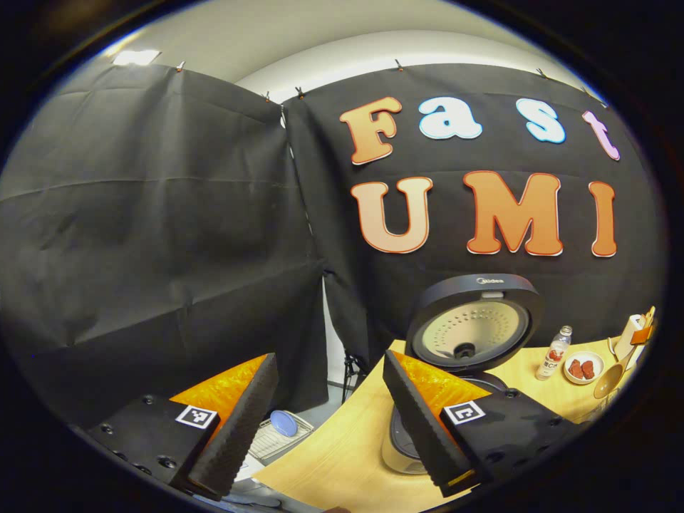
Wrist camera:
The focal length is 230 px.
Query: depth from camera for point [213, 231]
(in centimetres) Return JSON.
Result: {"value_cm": 59.7}
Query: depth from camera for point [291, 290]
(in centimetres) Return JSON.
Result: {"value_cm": 90.8}
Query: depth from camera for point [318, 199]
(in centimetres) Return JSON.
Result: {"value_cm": 105.0}
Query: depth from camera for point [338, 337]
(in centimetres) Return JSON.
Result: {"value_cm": 119.1}
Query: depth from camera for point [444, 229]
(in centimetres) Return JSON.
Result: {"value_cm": 73.5}
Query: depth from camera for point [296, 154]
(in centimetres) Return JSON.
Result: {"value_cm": 104.1}
